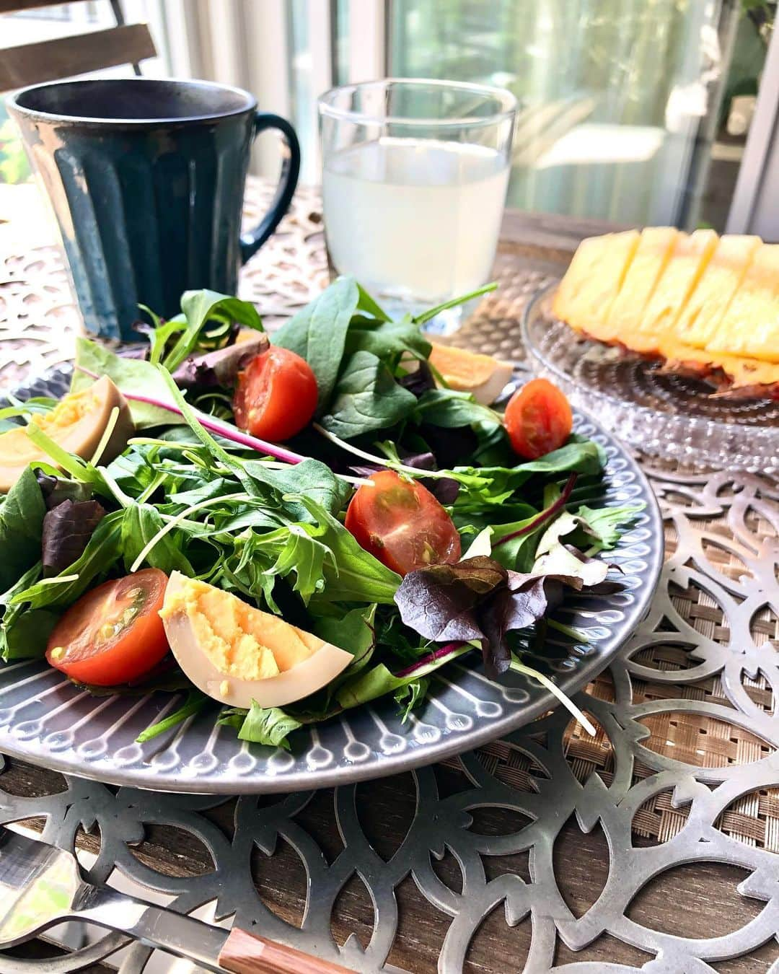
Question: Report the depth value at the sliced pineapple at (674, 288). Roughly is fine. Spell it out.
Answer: four hundred sixty-nine millimetres

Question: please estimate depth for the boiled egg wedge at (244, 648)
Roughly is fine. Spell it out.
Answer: three hundred fourteen millimetres

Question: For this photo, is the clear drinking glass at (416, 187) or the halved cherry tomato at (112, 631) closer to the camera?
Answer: the halved cherry tomato

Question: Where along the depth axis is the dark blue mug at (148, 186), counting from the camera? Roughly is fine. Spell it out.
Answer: four hundred thirty-three millimetres

